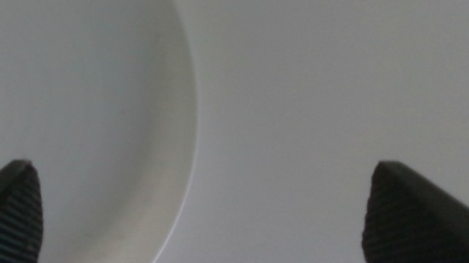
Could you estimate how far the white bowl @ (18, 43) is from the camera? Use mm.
Approximately 208 millimeters.
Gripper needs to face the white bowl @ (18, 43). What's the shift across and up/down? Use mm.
65 millimeters left and 5 millimeters up should do it.
